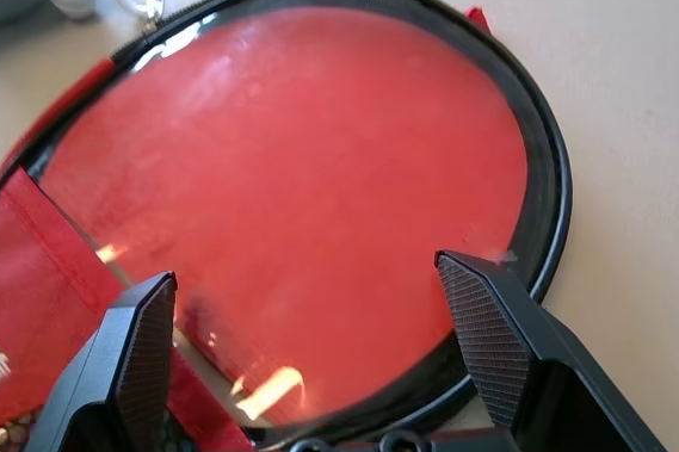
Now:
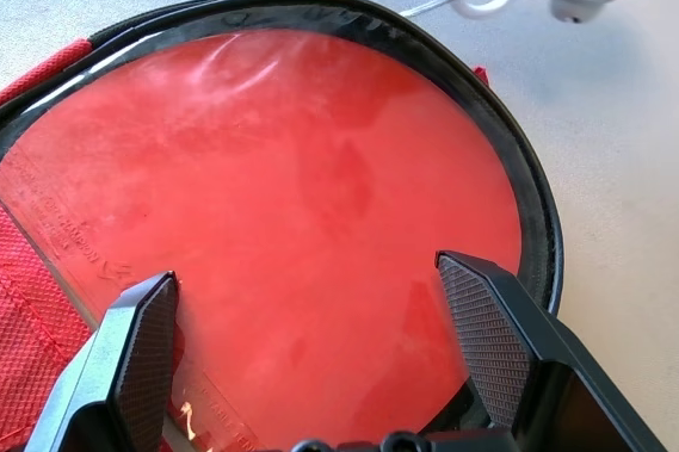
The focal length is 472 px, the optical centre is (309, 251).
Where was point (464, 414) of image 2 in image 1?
hidden
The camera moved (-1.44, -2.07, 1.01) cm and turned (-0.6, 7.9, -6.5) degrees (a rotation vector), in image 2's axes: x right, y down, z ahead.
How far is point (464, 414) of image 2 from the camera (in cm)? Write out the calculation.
Match in image 1: hidden, so can't triangulate
Depth by eye: about 12.4 cm
